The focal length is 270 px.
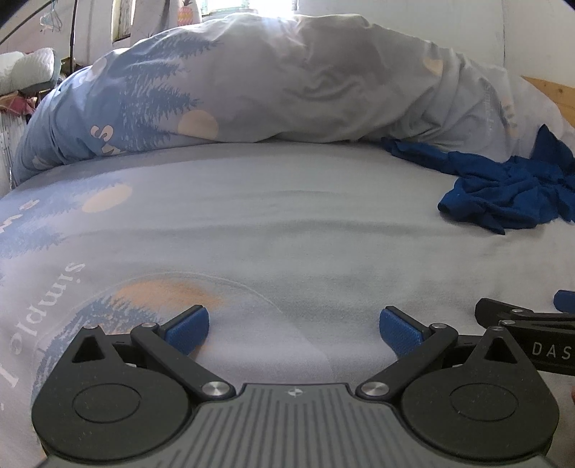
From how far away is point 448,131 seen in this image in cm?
53.6

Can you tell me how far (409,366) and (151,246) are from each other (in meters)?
0.21

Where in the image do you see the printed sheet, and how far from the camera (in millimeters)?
[108, 252], 194 millimeters

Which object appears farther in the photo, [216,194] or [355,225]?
[216,194]

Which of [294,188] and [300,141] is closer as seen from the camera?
[294,188]

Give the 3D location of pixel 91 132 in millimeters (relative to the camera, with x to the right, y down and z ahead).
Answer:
(-451, -255, 425)

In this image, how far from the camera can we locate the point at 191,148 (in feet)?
1.51

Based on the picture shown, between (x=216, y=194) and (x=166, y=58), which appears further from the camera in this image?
(x=166, y=58)

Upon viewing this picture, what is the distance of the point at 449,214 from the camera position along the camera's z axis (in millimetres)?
254

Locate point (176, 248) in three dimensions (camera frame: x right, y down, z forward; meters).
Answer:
(-0.096, -0.001, 0.200)

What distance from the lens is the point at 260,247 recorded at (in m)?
0.20

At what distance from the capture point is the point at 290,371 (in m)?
0.12

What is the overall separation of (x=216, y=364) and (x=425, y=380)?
9.7cm

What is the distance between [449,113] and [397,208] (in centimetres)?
45.8

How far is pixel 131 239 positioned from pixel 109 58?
582mm

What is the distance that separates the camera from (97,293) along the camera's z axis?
153 millimetres

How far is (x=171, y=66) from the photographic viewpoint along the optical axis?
1.329 ft

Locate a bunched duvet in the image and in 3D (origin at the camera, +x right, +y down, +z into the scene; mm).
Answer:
(273, 79), at (-43, -312, 430)

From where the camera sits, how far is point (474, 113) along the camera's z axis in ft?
1.68
